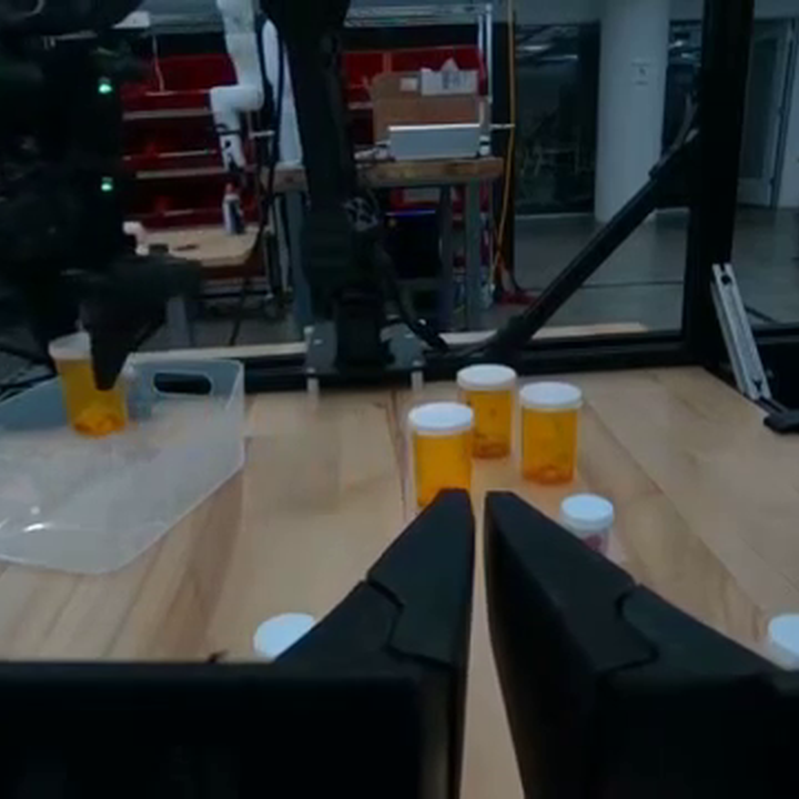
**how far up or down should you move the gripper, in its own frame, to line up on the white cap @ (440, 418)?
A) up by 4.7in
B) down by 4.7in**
B

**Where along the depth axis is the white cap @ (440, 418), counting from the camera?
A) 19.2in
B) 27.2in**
A

